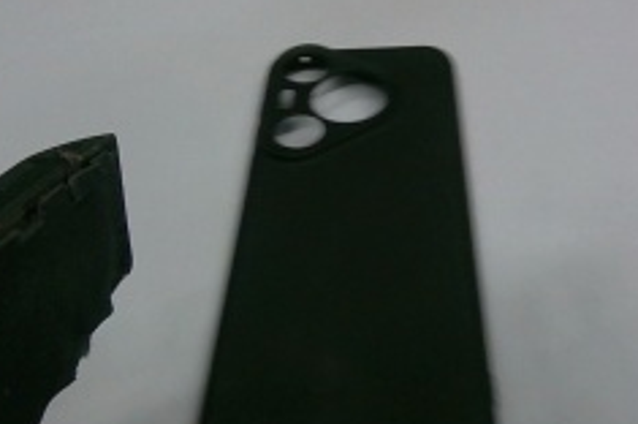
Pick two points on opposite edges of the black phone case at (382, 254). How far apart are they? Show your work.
Real size ≈ 7.4 cm
Edge pixels: (234, 254), (473, 254)
Size in the image = 473 − 234 = 239 px
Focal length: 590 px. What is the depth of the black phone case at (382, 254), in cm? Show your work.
Distance = focal length × real size / size in the image = 590 × 7.4 / 239 = 18.3 cm
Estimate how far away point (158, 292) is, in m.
0.190
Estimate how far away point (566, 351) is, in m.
0.167
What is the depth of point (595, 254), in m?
0.188
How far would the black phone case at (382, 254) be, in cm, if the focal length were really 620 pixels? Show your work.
Distance = focal length × real size / size in the image = 620 × 7.4 / 239 = 19.2 cm
